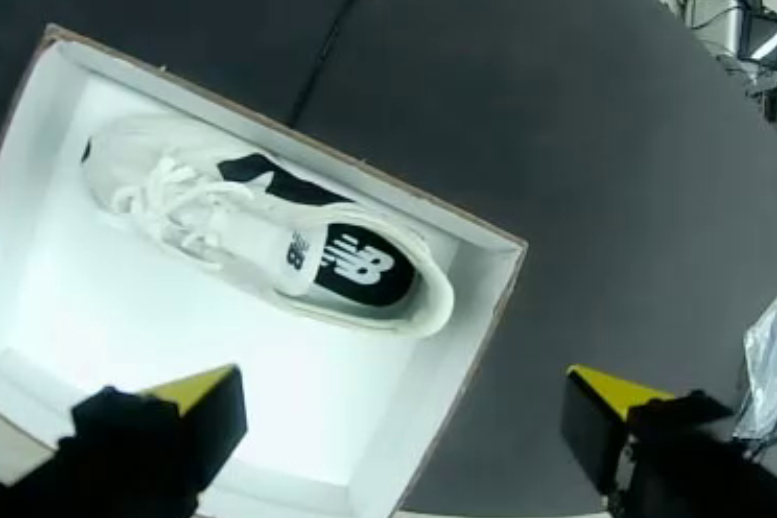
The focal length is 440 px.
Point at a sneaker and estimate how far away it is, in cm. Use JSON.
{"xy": [197, 189], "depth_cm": 25.9}
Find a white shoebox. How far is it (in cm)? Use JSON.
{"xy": [78, 308], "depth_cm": 30.8}
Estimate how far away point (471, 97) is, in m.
0.40
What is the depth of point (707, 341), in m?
0.53
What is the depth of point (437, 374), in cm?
33.7
